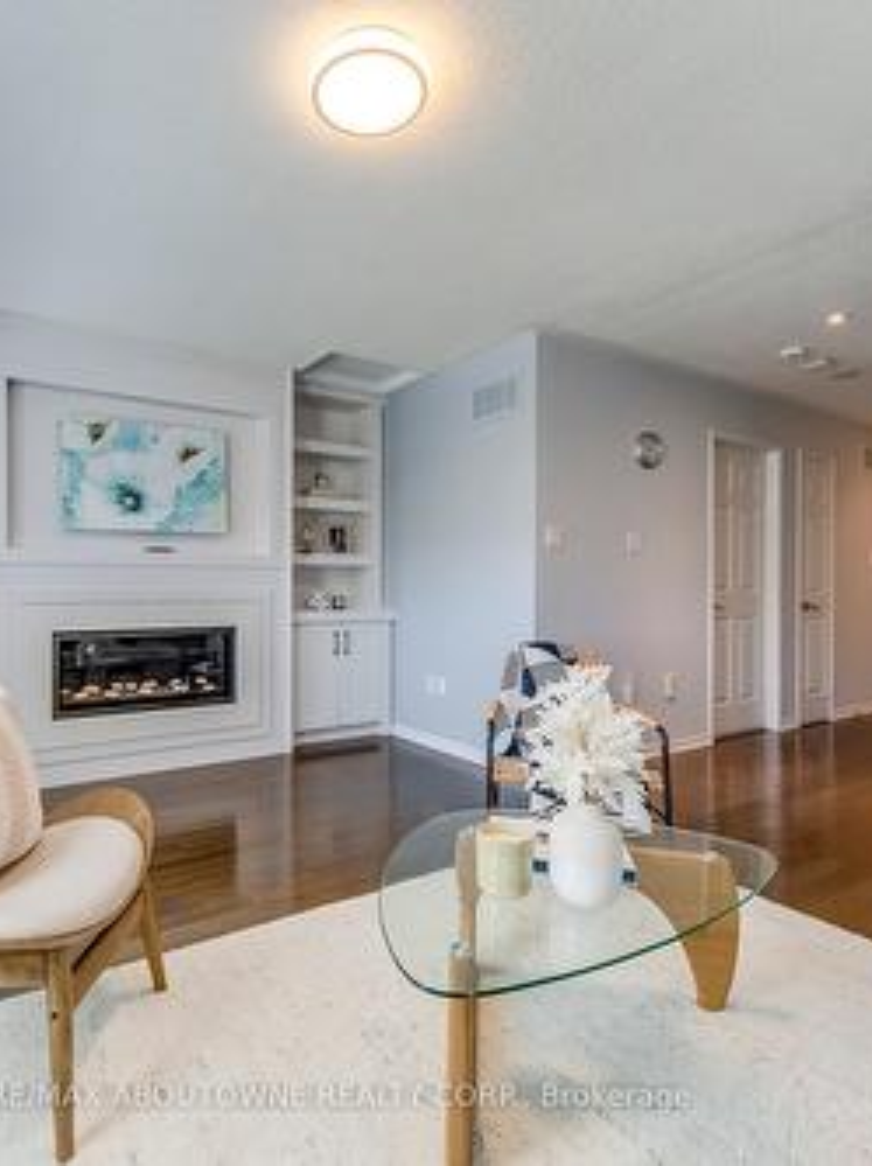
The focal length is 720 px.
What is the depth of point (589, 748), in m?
1.53
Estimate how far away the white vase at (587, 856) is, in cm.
152.0
